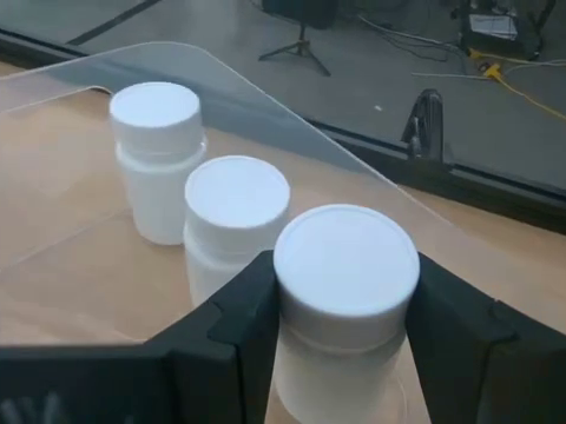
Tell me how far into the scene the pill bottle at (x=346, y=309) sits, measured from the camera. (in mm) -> Its depth is about 84 mm.
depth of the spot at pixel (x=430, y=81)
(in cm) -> Approximately 219.3 cm.
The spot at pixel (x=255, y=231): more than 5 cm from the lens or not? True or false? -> True.
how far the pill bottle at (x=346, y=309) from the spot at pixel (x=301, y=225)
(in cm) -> Around 2.5 cm.
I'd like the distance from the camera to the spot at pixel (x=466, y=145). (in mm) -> It's about 1698 mm away.
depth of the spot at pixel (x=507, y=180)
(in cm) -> The camera is 24.2 cm from the spot at pixel (x=507, y=180).
